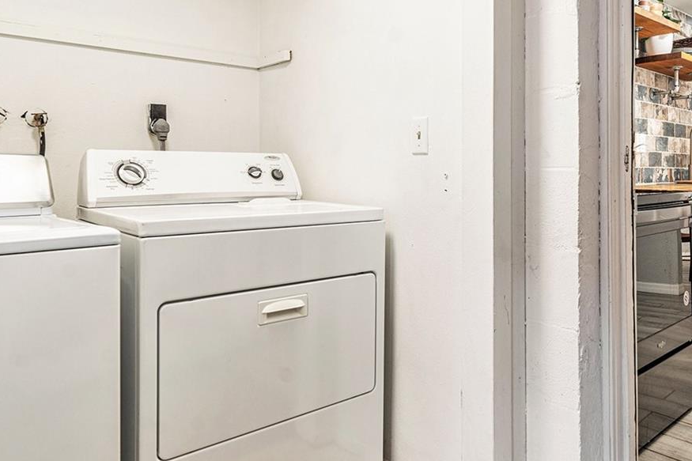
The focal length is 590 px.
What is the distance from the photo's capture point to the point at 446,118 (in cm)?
162

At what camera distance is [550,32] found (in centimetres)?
132

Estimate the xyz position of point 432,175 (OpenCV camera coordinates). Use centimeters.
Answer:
(26, -16, 169)

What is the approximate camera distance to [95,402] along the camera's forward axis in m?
1.38

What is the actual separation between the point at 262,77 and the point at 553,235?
5.18ft

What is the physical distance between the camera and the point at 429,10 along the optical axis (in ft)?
5.41

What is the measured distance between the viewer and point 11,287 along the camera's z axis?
1.26m

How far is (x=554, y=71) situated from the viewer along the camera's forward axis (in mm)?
1315

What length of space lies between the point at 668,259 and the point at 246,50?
1.86 m

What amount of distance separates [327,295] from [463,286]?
1.39 ft

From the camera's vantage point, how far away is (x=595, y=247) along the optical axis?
134 cm

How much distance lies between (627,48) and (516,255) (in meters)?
0.57

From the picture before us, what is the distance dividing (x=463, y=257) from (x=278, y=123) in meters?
1.21

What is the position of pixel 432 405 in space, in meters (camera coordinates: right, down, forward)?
(0.26, 0.51, 1.77)

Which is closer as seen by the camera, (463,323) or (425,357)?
(463,323)

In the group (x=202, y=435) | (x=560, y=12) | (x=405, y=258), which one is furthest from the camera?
(x=405, y=258)

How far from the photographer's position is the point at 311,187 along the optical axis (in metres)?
2.23

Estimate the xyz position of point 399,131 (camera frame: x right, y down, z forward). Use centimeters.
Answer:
(17, -31, 178)

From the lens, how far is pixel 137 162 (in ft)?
6.49

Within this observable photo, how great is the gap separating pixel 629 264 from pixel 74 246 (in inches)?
49.6

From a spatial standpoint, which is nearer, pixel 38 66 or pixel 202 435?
pixel 202 435

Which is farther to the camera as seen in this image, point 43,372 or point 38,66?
point 38,66

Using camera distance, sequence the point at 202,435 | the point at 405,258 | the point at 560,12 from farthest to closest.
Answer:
the point at 405,258 > the point at 202,435 > the point at 560,12
